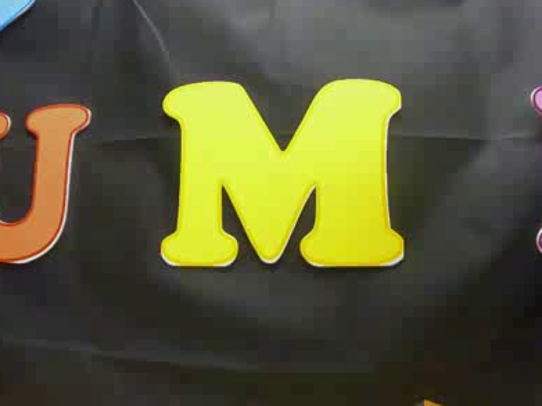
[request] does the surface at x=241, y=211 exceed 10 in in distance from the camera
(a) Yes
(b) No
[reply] (a)
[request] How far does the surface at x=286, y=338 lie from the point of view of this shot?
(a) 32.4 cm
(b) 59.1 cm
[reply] (b)
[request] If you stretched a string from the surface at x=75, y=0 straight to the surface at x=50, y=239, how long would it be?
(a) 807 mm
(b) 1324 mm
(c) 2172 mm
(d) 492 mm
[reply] (d)
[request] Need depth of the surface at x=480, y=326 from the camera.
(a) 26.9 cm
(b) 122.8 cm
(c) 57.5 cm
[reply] (c)
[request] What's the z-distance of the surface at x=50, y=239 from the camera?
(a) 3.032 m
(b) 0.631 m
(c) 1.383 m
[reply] (b)
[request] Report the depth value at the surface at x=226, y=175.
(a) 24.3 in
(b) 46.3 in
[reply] (a)
